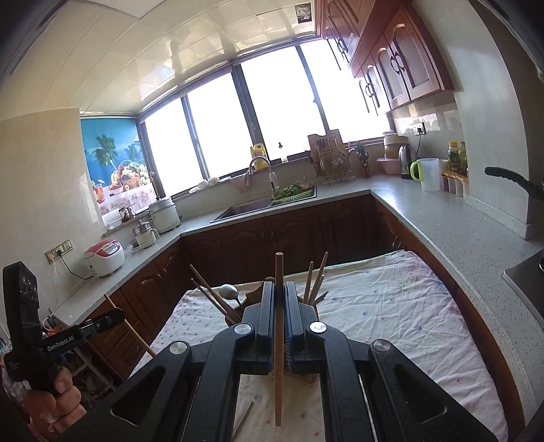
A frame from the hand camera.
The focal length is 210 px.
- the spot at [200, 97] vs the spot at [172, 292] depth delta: 0.5 m
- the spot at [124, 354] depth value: 0.8 m
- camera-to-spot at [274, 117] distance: 1.8 m
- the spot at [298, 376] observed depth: 0.3 m
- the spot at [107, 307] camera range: 0.8 m
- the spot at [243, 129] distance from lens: 1.9 m
